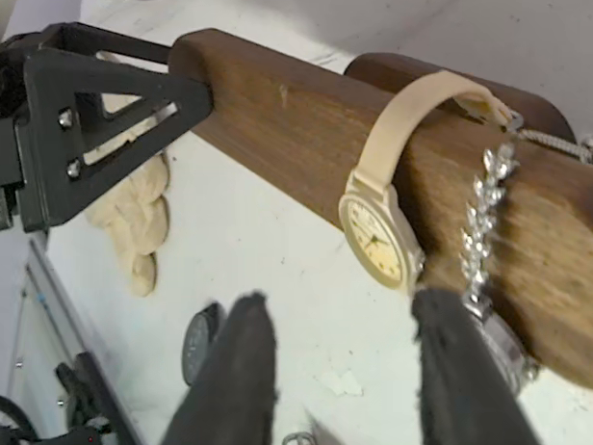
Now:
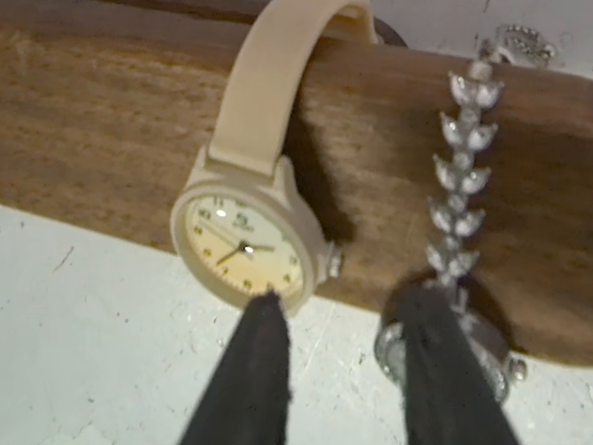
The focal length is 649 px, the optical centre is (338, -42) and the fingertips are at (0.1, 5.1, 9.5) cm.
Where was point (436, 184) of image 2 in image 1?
[469, 223]
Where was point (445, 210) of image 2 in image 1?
[471, 242]
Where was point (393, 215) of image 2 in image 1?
[455, 241]
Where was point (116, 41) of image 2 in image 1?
[324, 98]
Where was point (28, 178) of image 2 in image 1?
[287, 174]
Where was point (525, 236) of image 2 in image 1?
[533, 274]
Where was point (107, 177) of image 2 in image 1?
[322, 182]
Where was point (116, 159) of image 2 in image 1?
[326, 171]
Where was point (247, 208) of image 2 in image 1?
[372, 214]
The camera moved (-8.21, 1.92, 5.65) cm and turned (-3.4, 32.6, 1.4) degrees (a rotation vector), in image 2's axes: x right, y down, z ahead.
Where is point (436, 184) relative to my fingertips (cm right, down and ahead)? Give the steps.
In image 1: (469, 223)
Lens distortion: small
With the camera's turn undone = (469, 223) rotated by (3.4, -32.6, -1.4) degrees = (94, 191)
Disparity in x = 94 − 436 = -342 px
Pixels from centre = 94 − 338 = -244 px
Depth = (focal length × move right − pixels from centre × move ahead) ÷ disparity = (649 × (-8.21) − (-244) × 5.65) ÷ (-342) = (-5328.29 − (-1378.6)) ÷ (-342) = -3949.69 ÷ (-342) = 11.5 cm
Right of the camera ≈ 1.7 cm
Down from the camera ≈ 3.7 cm
From the fingertips = (right, down, depth) − fingertips = (1.7, 3.7, 11.5) − (0.1, 5.1, 9.5) = (1.6, -1.4, 2.0) cm
If I closed now, would that point be between the fingertips? no
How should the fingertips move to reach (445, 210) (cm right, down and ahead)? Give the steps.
In image 1: (471, 242)
Lens distortion: small
With the camera's turn undone = (471, 242) rotated by (3.4, -32.6, -1.4) degrees = (97, 210)
Disparity in x = 97 − 445 = -348 px
Pixels from centre = 97 − 338 = -241 px
Depth = (focal length × move right − pixels from centre × move ahead) ÷ disparity = (649 × (-8.21) − (-241) × 5.65) ÷ (-348) = (-5328.29 − (-1361.65)) ÷ (-348) = -3966.64 ÷ (-348) = 11.4 cm
Right of the camera ≈ 1.9 cm
Down from the camera ≈ 4.1 cm
From the fingertips = (right, down, depth) − fingertips = (1.9, 4.1, 11.4) − (0.1, 5.1, 9.5) = (1.8, -1.0, 1.9) cm
If I closed now, would that point be between the fingertips? no
